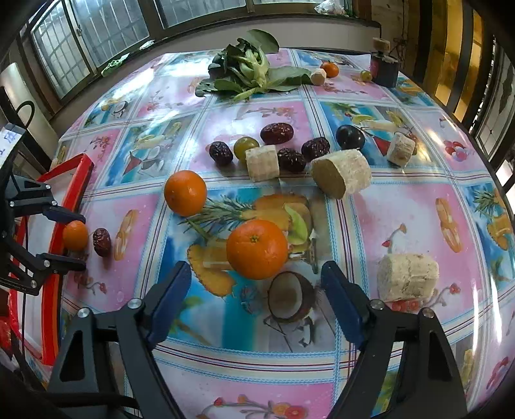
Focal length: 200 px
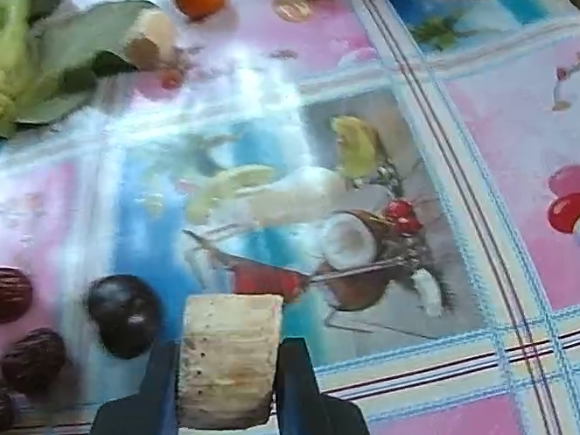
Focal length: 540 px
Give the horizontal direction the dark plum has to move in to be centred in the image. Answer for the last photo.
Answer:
Right.
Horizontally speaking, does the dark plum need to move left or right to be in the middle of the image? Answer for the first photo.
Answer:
Left.
